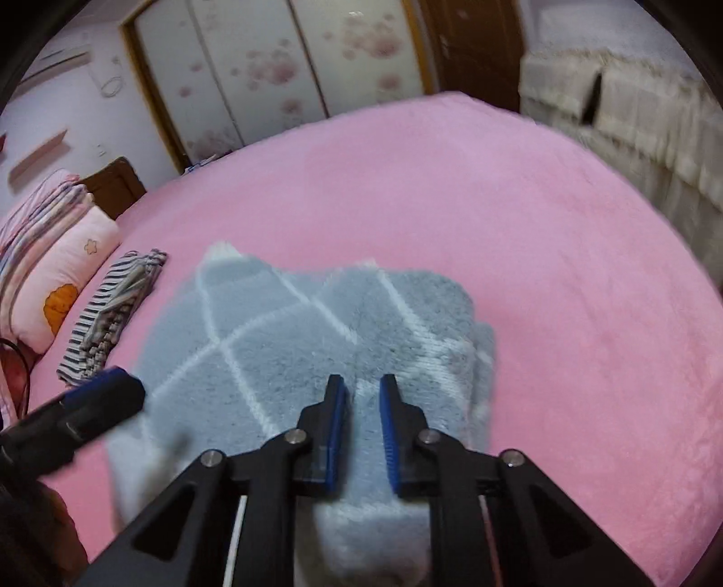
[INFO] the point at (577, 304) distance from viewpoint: 16 cm.
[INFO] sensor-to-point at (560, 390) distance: 13 cm.
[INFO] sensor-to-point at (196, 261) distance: 37 cm.
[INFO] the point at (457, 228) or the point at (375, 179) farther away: The point at (375, 179).
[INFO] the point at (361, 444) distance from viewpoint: 10 cm.
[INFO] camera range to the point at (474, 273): 21 cm.
